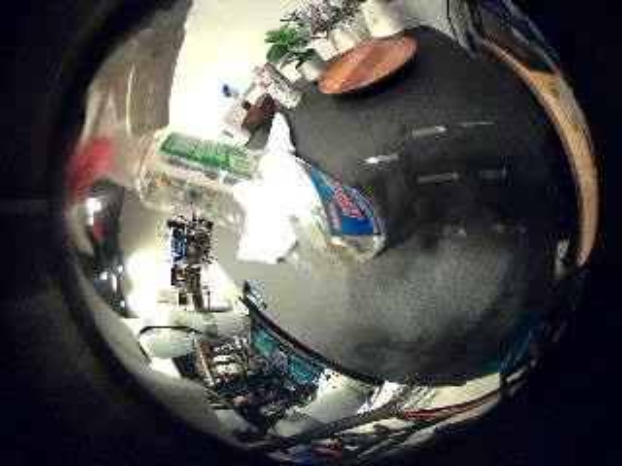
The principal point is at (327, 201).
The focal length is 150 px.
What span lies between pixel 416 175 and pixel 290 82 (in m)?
0.491

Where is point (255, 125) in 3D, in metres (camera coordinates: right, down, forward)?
(-0.282, -0.270, 0.472)

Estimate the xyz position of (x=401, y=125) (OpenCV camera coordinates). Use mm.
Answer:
(111, -114, 202)

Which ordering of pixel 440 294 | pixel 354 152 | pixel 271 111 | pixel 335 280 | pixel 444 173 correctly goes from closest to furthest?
pixel 440 294 < pixel 444 173 < pixel 335 280 < pixel 354 152 < pixel 271 111

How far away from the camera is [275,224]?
0.071 meters

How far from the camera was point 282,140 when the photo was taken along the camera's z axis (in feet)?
1.186

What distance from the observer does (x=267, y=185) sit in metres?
0.075

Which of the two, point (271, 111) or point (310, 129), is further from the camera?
point (271, 111)

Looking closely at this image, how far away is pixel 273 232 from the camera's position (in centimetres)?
7.1

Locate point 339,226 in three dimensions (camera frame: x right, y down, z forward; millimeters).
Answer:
(5, 19, 95)

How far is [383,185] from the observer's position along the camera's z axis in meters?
0.193

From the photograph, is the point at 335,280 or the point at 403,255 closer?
the point at 403,255

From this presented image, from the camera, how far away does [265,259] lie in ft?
0.862

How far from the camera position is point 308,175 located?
0.096 m

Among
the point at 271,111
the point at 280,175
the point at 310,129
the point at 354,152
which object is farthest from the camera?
the point at 271,111

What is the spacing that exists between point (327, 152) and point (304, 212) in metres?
0.221

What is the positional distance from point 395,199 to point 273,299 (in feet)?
0.989

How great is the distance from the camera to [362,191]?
0.210 metres

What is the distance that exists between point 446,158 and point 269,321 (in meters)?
0.610

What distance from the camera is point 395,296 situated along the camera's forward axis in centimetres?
14.1

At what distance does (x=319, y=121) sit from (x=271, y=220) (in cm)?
32.9

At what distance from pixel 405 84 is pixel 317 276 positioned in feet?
1.249
